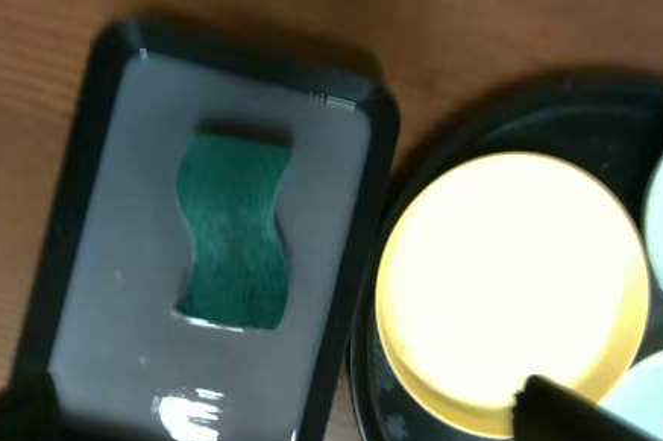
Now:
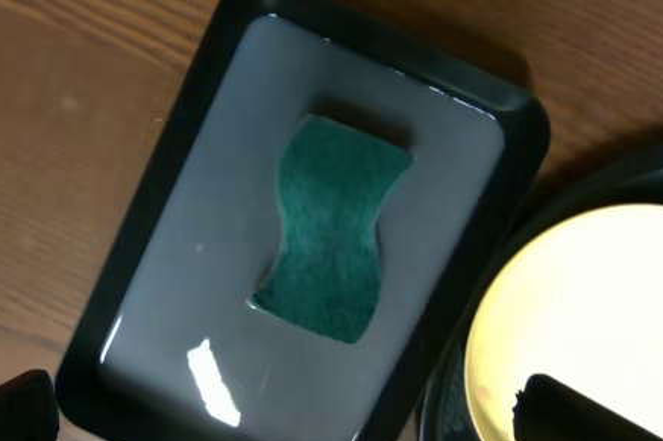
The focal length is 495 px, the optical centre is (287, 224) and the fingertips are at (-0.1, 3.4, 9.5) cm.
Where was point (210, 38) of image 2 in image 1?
[88, 84]
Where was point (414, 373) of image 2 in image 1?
[335, 343]
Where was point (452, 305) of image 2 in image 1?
[354, 275]
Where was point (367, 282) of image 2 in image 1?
[276, 270]
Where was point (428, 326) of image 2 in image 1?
[339, 299]
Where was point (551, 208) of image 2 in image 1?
[420, 174]
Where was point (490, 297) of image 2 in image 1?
[386, 261]
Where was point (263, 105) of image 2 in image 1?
[152, 134]
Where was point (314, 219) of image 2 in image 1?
[215, 224]
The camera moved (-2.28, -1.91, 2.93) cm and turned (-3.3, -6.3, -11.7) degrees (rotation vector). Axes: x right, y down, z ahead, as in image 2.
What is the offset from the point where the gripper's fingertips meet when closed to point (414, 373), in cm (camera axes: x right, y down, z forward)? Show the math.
Same point in image 1: (335, 343)
Lens distortion: small
With the camera's turn undone = (335, 343) rotated by (3.3, 6.3, 11.7) degrees = (367, 328)
Parallax in x = 367 − 414 = -47 px
Pixels from centre = 367 − 287 = 80 px
Depth = (focal length × move right − pixels from centre × move ahead) / parallax = (495 × (-2.28) − 80 × 2.93) / (-47) = (-1128.6 − 234.4) / (-47) = -1363 / (-47) = 29.0 cm
Right of the camera = (x − centre x) × depth / focal length = (414 − 287) × 29.0 / 495 = 7.4 cm
Down from the camera = (y − centre y) × depth / focal length = (373 − 224) × 29.0 / 495 = 8.7 cm
From the fingertips = (right, down, depth) − fingertips = (7.4, 8.7, 29.0) − (-0.1, 3.4, 9.5) = (7.5, 5.3, 19.5) cm
Would the fingertips close on that exact spot? no
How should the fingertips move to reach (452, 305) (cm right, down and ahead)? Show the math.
Same point in image 1: (354, 275)
Lens distortion: small
With the camera's turn undone = (354, 275) rotated by (3.3, 6.3, 11.7) degrees = (401, 266)
Parallax in x = 401 − 452 = -51 px
Pixels from centre = 401 − 287 = 114 px
Depth = (focal length × move right − pixels from centre × move ahead) / parallax = (495 × (-2.28) − 114 × 2.93) / (-51) = (-1128.6 − 334.02) / (-51) = -1462.62 / (-51) = 28.7 cm
Right of the camera = (x − centre x) × depth / focal length = (452 − 287) × 28.7 / 495 = 9.6 cm
Down from the camera = (y − centre y) × depth / focal length = (305 − 224) × 28.7 / 495 = 4.7 cm
From the fingertips = (right, down, depth) − fingertips = (9.6, 4.7, 28.7) − (-0.1, 3.4, 9.5) = (9.7, 1.3, 19.2) cm
Would the fingertips close on that exact spot? no
